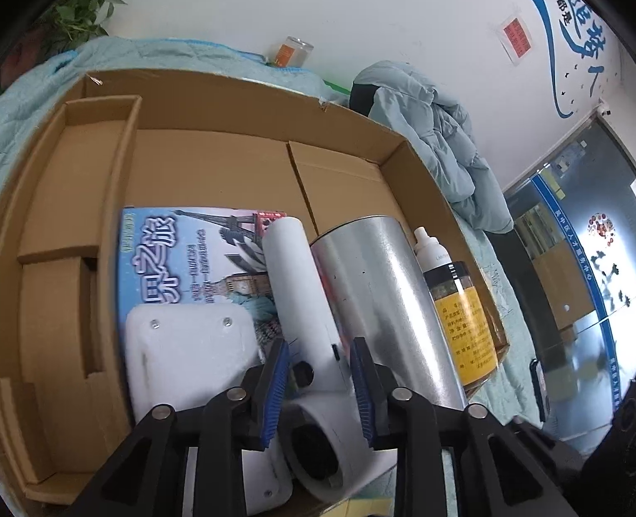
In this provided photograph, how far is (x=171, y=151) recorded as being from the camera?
0.717 ft

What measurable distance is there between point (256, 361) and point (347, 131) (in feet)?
1.051

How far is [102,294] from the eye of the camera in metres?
0.084

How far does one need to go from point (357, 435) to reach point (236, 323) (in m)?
0.076

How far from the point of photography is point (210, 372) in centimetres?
9.7

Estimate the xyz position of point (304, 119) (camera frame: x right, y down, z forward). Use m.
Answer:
(-0.017, -0.177, 0.291)

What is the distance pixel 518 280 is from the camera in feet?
6.286

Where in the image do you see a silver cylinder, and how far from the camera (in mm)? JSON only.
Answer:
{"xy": [381, 297], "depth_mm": 153}

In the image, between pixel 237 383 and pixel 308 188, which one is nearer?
pixel 237 383

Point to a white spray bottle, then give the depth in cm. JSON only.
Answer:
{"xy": [431, 247], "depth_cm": 29.1}

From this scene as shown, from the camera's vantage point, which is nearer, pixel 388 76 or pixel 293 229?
pixel 293 229

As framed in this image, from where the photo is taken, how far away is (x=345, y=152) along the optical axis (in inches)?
14.27

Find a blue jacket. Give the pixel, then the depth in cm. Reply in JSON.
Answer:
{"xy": [435, 126], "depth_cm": 44.9}

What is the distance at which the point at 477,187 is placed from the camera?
498 mm

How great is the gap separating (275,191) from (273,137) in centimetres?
9.7

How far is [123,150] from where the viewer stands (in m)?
0.122

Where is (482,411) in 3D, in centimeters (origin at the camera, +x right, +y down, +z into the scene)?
(5.4, 4.9, 6.0)

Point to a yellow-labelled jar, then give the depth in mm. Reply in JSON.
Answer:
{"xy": [464, 318], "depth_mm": 184}

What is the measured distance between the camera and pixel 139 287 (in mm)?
117

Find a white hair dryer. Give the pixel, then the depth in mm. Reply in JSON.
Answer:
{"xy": [303, 306], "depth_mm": 132}

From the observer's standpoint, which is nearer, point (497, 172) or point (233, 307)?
point (233, 307)

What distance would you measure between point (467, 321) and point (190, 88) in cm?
34.5

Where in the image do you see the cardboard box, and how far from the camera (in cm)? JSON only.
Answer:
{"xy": [219, 106], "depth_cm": 23.4}
